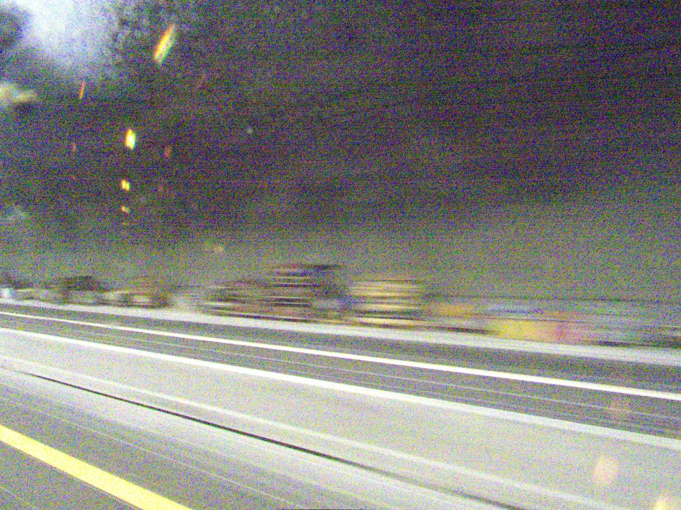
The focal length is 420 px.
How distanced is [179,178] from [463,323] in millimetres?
10232

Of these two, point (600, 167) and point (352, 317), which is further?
point (352, 317)

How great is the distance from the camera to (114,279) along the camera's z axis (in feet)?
55.8

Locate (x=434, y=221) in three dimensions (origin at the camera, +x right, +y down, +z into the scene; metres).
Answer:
(2.29, -0.80, 10.38)

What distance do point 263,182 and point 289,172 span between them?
3.43ft

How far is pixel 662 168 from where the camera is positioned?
810cm

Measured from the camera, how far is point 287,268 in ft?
35.4

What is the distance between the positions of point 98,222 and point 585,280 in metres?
17.6

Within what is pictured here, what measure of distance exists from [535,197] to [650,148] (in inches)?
81.2

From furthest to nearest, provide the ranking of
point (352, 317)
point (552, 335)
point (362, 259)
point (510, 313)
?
point (362, 259)
point (352, 317)
point (510, 313)
point (552, 335)

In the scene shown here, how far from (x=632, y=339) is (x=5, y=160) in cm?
2234

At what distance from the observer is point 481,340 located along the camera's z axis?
27.2 feet

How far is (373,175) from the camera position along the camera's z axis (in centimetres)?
1077

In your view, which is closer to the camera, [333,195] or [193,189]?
[333,195]

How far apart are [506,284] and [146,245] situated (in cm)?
1308

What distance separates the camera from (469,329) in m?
9.05

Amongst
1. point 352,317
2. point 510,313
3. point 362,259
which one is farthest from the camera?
point 362,259

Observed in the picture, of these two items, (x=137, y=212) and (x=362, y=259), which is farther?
(x=137, y=212)

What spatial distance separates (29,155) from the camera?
1642cm

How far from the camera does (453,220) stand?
10.1m

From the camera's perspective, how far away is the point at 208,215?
14.0 meters

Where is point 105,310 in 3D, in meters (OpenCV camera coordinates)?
(-8.07, 1.82, 13.96)

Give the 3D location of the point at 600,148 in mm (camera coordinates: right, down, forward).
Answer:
(5050, -1982, 8424)
